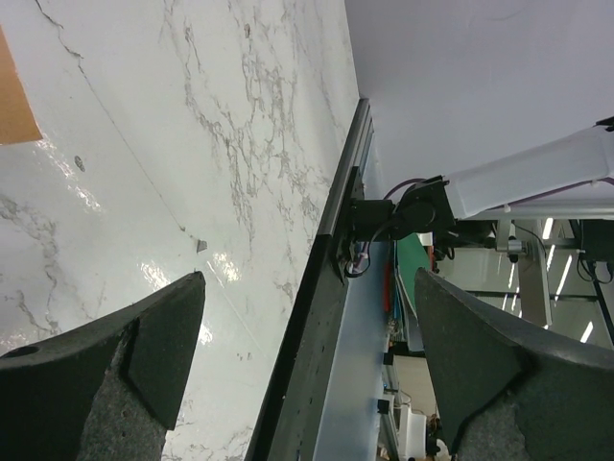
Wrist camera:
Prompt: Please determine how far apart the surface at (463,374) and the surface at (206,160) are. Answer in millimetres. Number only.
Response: 192

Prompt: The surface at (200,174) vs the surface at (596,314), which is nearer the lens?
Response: surface at (200,174)

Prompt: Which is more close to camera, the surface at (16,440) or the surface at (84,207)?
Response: surface at (16,440)

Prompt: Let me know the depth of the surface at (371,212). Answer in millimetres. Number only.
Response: 533

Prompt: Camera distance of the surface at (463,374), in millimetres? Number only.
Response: 99

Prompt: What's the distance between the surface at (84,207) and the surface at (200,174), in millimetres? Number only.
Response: 83

